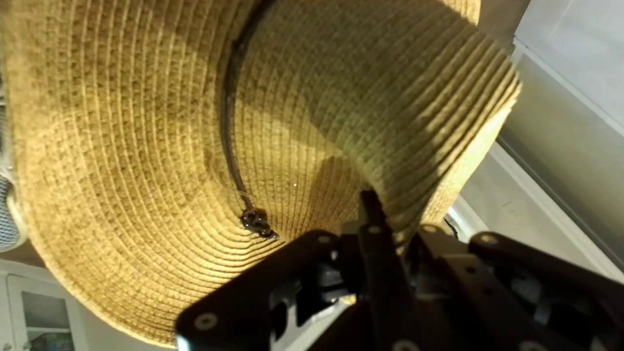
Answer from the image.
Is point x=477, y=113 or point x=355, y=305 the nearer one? point x=355, y=305
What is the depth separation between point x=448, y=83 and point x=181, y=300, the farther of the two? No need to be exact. 8 centimetres
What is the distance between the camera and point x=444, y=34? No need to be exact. 13 centimetres
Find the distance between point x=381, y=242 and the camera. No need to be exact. 12 centimetres
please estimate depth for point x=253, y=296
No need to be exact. 9 centimetres
